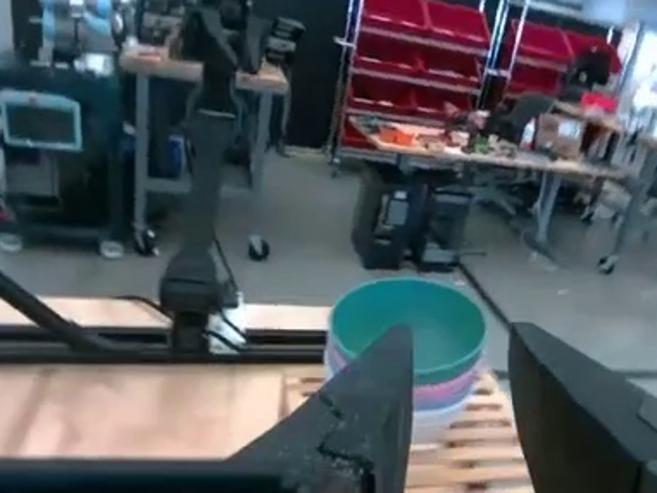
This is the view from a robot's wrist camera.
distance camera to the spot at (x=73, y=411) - 77 centimeters
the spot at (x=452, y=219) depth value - 323 centimeters
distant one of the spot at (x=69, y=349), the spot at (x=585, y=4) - the spot at (x=585, y=4)
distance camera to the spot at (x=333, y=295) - 288 centimeters
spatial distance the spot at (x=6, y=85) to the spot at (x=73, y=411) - 223 centimeters
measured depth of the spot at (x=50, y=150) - 268 centimeters
